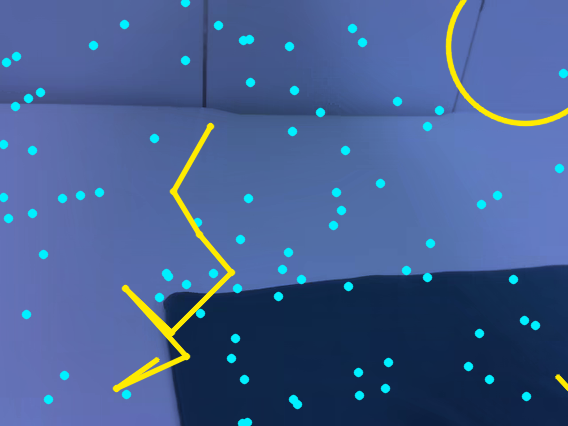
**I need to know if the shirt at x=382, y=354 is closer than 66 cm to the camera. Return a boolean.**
True

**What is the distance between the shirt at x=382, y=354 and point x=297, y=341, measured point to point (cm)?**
Roughly 6.1 cm

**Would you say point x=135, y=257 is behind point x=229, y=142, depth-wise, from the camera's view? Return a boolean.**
False

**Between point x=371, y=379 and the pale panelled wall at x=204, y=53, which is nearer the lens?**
Point x=371, y=379

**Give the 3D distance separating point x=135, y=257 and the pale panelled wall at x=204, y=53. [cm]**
Roughly 37.7 cm

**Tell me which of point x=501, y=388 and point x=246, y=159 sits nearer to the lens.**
Point x=501, y=388

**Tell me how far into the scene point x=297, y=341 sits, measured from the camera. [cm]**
Roughly 39.5 cm

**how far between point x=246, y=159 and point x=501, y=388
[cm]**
Roughly 37.7 cm

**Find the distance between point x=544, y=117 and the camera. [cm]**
Roughly 84.9 cm

